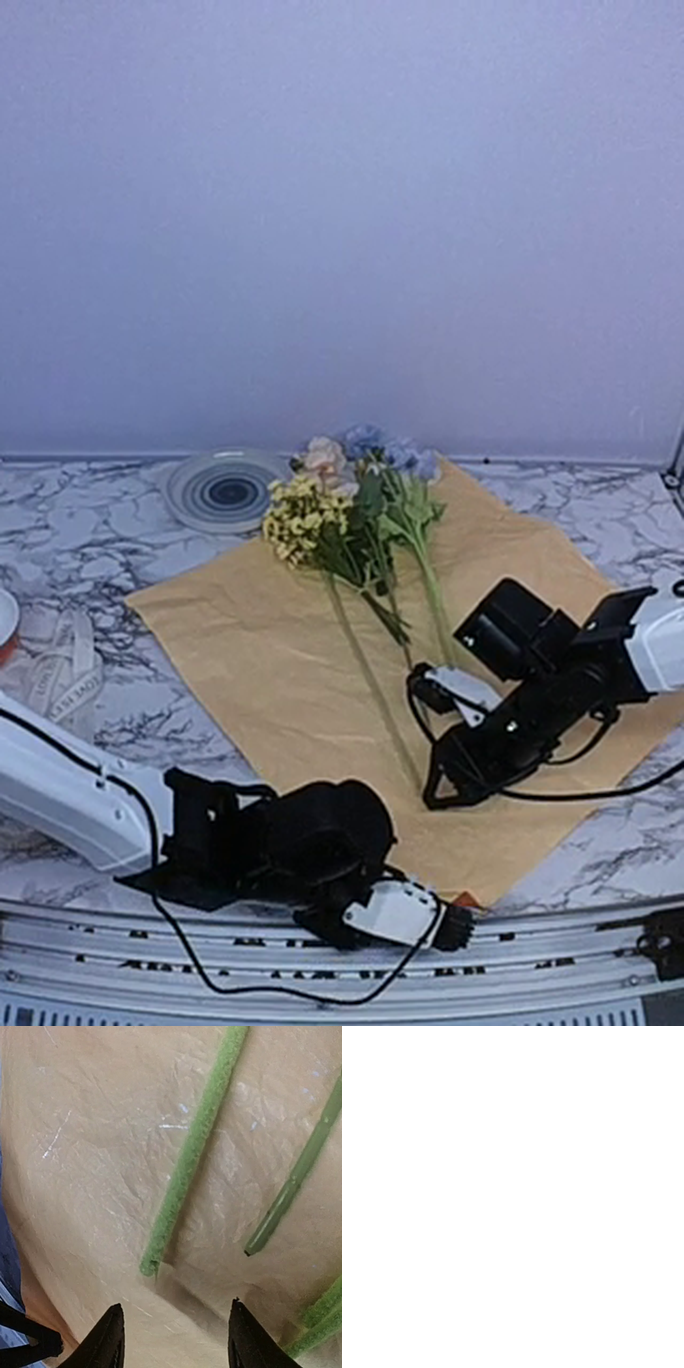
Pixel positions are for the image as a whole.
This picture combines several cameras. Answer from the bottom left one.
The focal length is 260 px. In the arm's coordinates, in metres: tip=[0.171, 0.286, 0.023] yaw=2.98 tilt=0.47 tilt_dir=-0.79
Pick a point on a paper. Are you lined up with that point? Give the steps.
Paper: at (91, 1160)
Where the gripper would land: (187, 1300)
Gap right in the picture ≈ -0.044 m
Gap up in the picture ≈ 0.061 m
Picture right, in the arm's axes = (cos(yaw), sin(yaw)) = (cos(2.98), sin(2.98)) = (-0.987, 0.161)
Picture up, in the arm's axes = (-sin(yaw), cos(yaw)) = (-0.161, -0.987)
Move = gap right · picture right + gap up · picture up = -0.044 · (-0.987, 0.161) + 0.061 · (-0.161, -0.987) = (0.034, -0.067) m
Goal = tip + move = (0.171, 0.286) + (0.034, -0.067) = (0.205, 0.219) m
Distance to move = √(0.034² + (-0.067)²) = 0.075 m
Lined up (within 0.02 m)? 0.075 ≥ 0.02, so no
